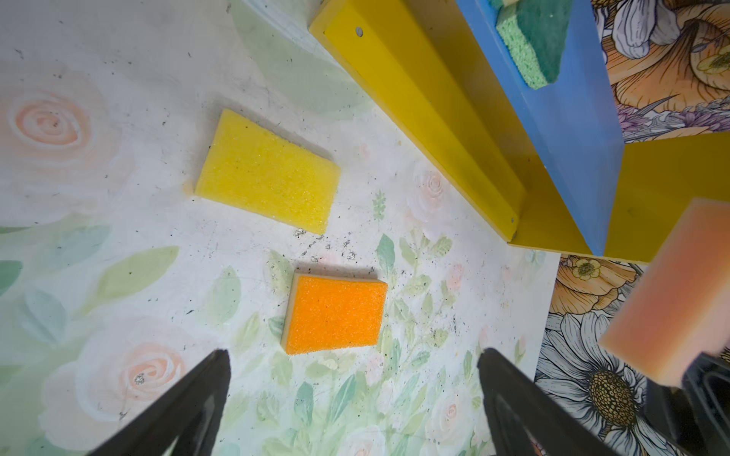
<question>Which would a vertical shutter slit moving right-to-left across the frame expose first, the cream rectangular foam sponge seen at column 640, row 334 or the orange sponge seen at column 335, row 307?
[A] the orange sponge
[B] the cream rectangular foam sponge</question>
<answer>B</answer>
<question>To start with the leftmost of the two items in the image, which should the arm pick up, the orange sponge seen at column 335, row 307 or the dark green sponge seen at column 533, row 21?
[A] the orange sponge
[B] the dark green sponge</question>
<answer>A</answer>
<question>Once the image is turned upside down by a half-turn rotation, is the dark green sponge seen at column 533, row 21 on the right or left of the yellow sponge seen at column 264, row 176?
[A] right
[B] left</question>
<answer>B</answer>
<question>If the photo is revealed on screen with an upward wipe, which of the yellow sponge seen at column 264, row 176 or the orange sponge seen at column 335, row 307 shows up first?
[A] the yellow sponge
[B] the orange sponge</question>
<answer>B</answer>
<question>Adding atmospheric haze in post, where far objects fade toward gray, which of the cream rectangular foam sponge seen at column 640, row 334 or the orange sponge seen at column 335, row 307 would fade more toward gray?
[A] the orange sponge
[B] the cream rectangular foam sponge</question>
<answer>A</answer>
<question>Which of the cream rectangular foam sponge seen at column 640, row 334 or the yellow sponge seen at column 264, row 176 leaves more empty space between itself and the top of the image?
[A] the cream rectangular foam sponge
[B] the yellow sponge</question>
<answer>A</answer>
